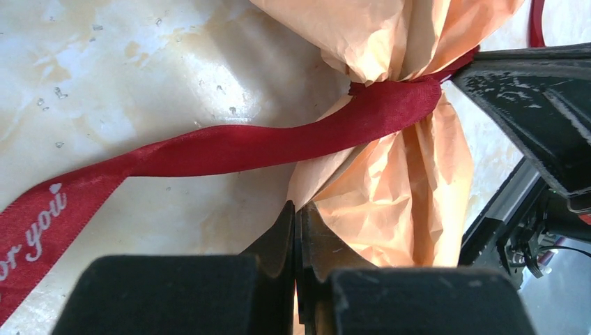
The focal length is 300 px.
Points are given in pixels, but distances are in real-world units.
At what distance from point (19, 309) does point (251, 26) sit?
152mm

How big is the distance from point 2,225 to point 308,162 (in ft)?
0.378

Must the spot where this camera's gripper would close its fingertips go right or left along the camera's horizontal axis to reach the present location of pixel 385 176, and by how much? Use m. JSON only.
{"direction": "right", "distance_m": 0.039}

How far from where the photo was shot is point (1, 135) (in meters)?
0.104

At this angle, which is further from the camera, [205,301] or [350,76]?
[350,76]

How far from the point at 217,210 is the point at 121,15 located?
93 mm

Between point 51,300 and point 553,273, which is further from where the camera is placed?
point 553,273

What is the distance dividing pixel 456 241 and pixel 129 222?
0.156 m

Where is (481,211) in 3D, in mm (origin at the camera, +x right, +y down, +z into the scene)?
(185, 45, 307)

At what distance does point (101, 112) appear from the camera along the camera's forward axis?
11.9 centimetres

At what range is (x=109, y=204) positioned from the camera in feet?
0.412

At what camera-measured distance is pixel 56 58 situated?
0.109m

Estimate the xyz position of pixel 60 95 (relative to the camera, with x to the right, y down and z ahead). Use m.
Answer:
(-0.089, -0.027, 0.111)

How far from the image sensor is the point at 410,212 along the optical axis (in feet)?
0.487

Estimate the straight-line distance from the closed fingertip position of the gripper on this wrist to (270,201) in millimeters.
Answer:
25

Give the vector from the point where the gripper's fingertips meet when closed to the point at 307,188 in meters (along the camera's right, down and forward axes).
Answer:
(0.003, -0.010, -0.023)

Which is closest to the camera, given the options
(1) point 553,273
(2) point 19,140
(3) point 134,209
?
(2) point 19,140

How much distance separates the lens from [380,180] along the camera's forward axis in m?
0.137

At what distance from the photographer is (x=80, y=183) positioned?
114mm

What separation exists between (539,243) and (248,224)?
378 mm

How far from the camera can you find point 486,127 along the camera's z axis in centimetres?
28.0

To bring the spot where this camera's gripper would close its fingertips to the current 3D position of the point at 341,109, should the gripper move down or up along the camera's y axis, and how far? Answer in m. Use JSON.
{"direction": "up", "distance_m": 0.044}

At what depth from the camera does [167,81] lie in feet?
0.425

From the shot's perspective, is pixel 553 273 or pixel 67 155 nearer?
pixel 67 155

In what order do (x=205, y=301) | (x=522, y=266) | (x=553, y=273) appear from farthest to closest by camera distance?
(x=553, y=273), (x=522, y=266), (x=205, y=301)

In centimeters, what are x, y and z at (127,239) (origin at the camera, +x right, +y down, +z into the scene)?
(-7.6, 3.2, 13.2)

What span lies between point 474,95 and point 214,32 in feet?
0.418
